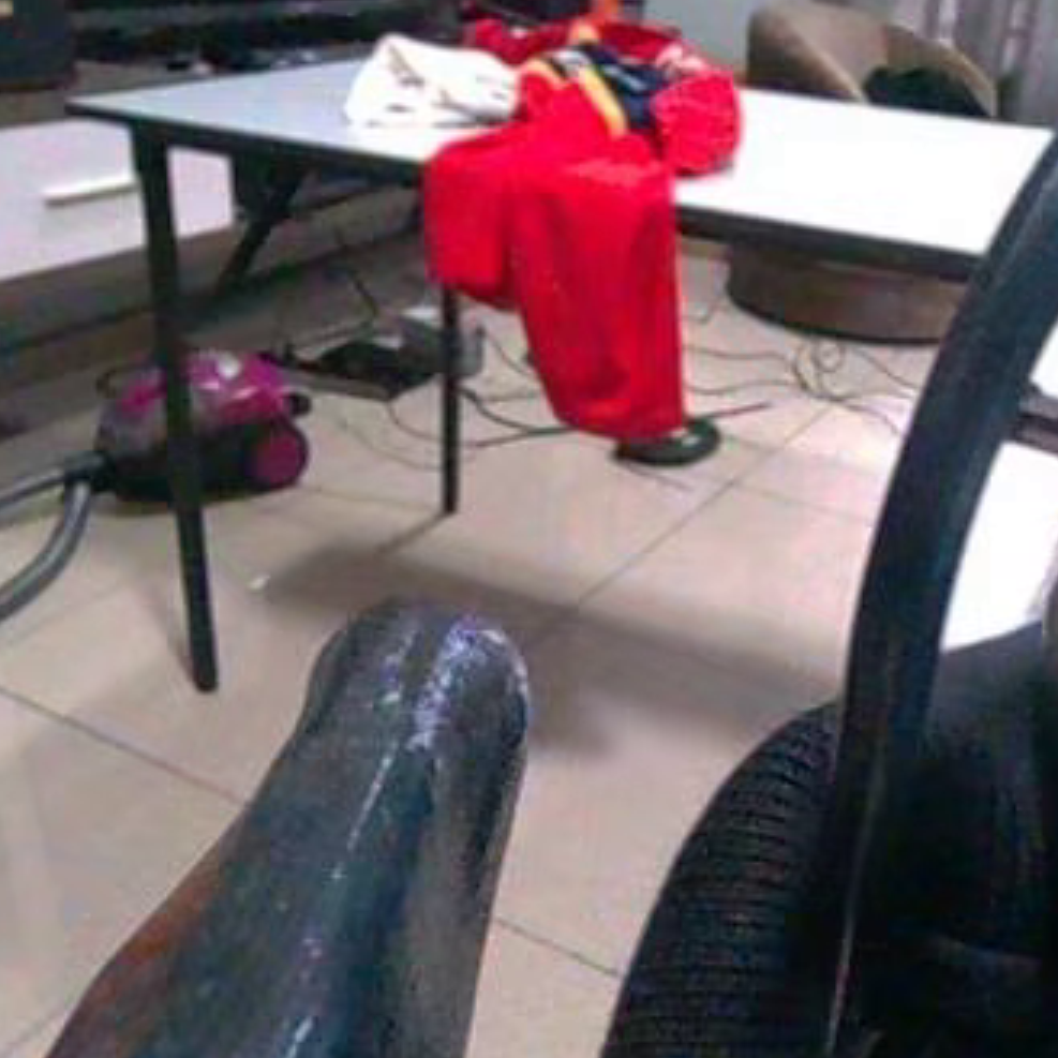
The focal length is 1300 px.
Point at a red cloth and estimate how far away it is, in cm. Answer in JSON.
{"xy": [548, 213], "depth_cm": 105.2}
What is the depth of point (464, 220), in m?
1.075
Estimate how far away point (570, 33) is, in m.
1.183
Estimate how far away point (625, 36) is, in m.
1.192
